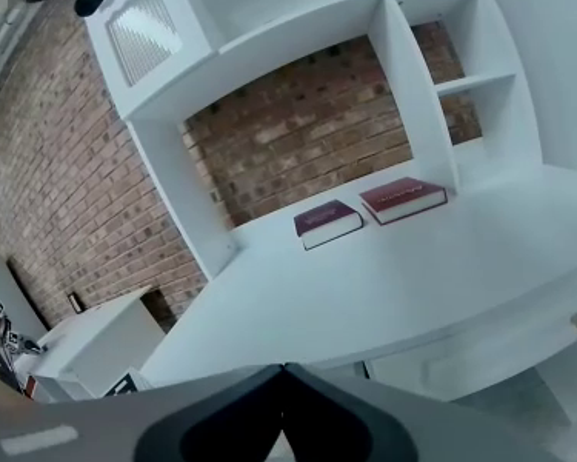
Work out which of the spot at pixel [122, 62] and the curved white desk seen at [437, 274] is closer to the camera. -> the curved white desk seen at [437, 274]
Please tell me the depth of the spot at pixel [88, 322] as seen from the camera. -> 88.8 cm
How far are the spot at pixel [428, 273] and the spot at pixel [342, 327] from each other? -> 14.5 cm
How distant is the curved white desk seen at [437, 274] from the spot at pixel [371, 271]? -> 10.5 cm
